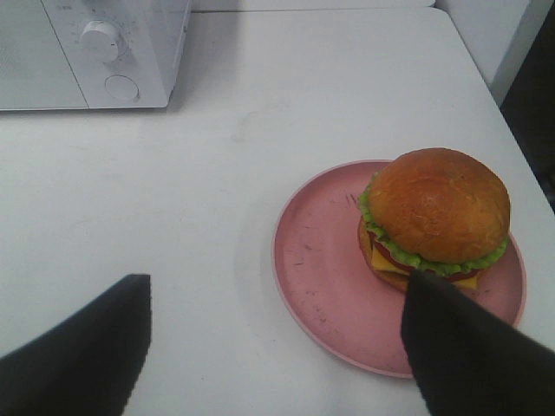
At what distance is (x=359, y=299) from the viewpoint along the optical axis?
0.367m

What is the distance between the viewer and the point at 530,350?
0.079m

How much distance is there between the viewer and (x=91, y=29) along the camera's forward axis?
1.375 feet

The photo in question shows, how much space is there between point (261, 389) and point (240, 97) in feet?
1.150

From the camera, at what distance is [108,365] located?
9.2 centimetres

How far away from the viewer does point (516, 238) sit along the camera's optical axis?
0.408m

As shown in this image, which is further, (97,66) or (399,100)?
(399,100)

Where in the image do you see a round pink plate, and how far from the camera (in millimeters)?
[316, 261], 391 millimeters

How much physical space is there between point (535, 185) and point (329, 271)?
24.2 centimetres

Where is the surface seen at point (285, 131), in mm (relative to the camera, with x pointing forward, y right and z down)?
(507, 10, -70)

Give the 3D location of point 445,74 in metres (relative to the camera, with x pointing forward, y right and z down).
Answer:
(0.575, 0.221, -0.153)

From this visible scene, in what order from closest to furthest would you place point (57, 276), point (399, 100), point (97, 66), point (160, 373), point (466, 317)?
point (466, 317)
point (160, 373)
point (57, 276)
point (97, 66)
point (399, 100)

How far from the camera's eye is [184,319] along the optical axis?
36.0cm

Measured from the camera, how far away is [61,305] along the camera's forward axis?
37.0 cm

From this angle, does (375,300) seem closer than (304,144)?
Yes

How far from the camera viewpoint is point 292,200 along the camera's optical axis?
403 mm

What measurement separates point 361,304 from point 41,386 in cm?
32.2

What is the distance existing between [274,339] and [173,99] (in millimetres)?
335
